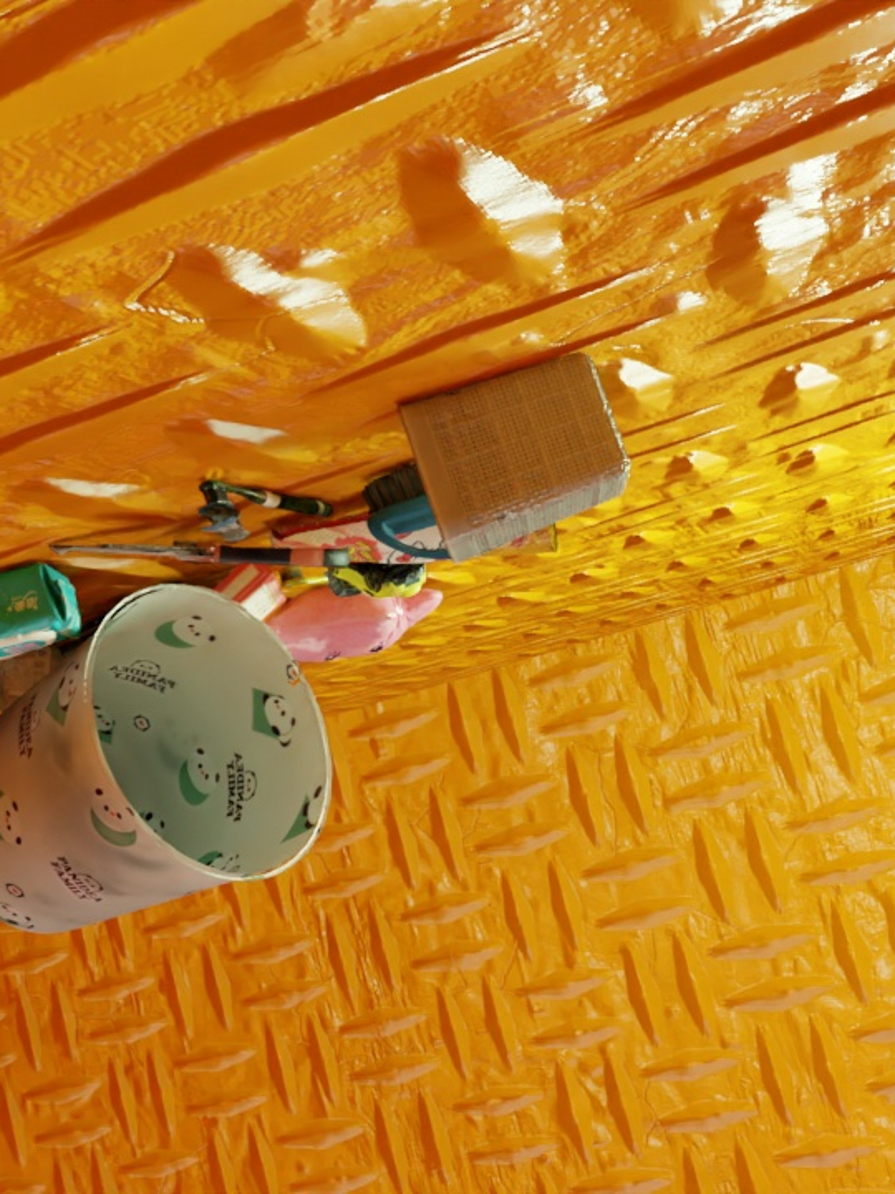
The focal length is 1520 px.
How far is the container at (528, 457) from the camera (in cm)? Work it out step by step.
Opposite edges: (422, 482), (613, 416)
Real span across the line of sight ≈ 12.0 cm
Span in pixels = sqrt((613 - 422)^2 + (482 - 416)^2) = 202 px
Distance = focal length * real span / span in pixels = 1520 * 12.0 / 202 = 90.3 cm
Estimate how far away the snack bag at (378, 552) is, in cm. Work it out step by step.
Opposite edges: (272, 529), (558, 552)
Real span across the line of sight ≈ 21.6 cm
Span in pixels = sqrt((558 - 272)^2 + (552 - 529)^2) = 287 px
Distance = focal length * real span / span in pixels = 1520 * 21.6 / 287 = 114.4 cm
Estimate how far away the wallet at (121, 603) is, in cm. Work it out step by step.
Opposite edges: (54, 650), (167, 583)
Real span across the line of sight ≈ 11.1 cm
Span in pixels = sqrt((167 - 54)^2 + (650 - 583)^2) = 131 px
Distance = focal length * real span / span in pixels = 1520 * 11.1 / 131 = 128.8 cm
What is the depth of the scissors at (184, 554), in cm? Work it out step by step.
Opposite edges: (51, 548), (353, 560)
Real span across the line of sight ≈ 20.9 cm
Span in pixels = sqrt((353 - 51)^2 + (560 - 548)^2) = 302 px
Distance = focal length * real span / span in pixels = 1520 * 20.9 / 302 = 105.2 cm
